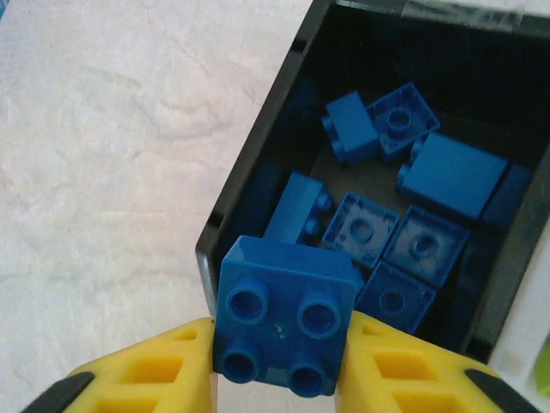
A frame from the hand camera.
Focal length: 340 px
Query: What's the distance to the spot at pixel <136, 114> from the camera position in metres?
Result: Around 0.285 m
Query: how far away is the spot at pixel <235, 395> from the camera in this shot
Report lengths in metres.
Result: Around 0.217 m
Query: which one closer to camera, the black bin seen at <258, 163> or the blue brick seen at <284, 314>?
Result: The blue brick
